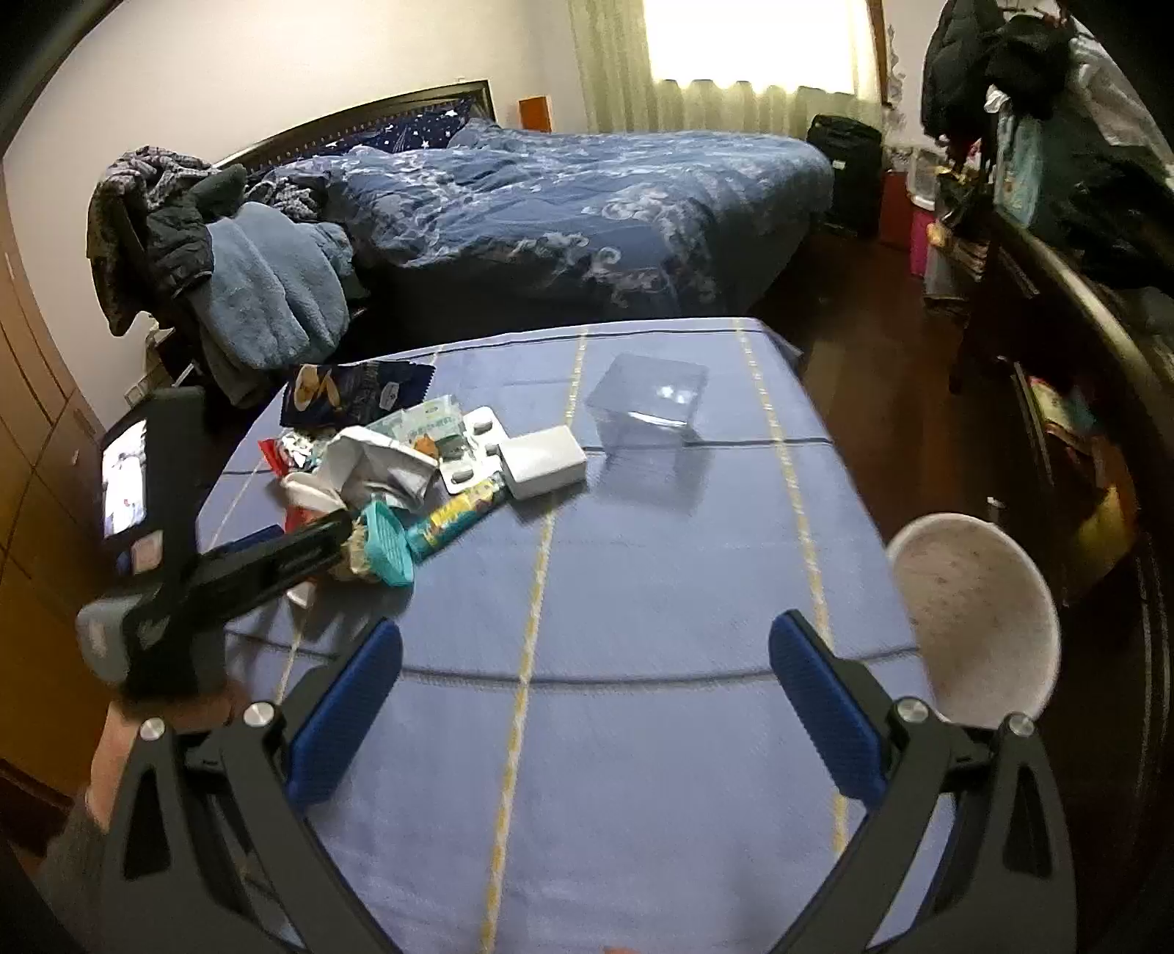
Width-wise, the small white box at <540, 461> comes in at 2.1 inches.
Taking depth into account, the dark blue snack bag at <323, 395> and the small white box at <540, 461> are 7.9 inches apart.
